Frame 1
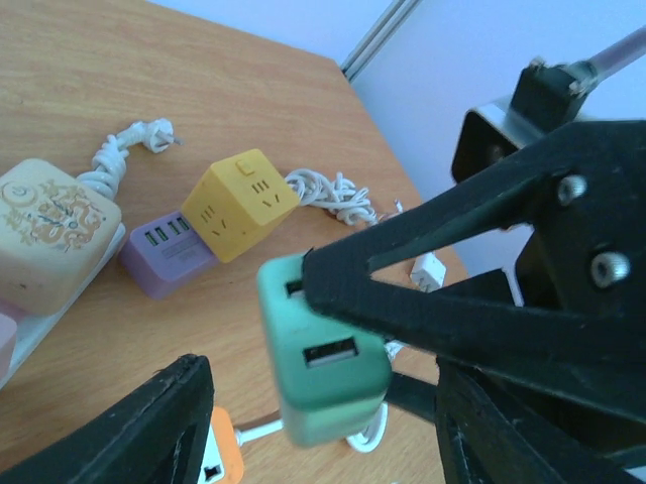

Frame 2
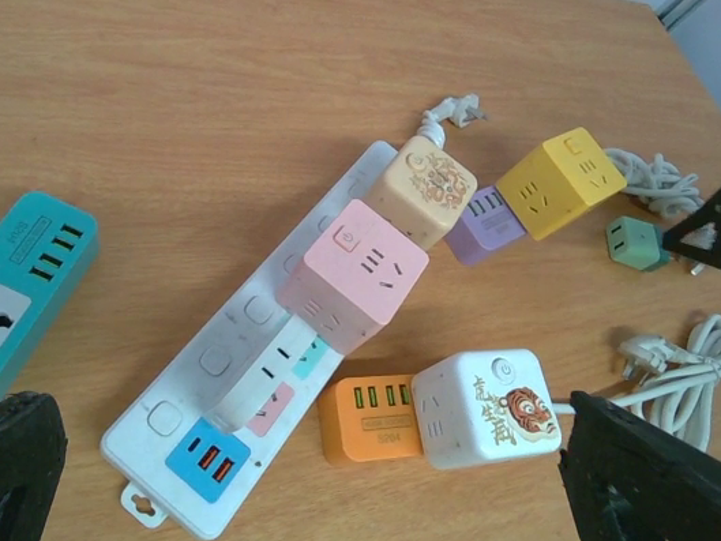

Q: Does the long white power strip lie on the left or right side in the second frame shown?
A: left
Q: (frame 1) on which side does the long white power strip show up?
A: left
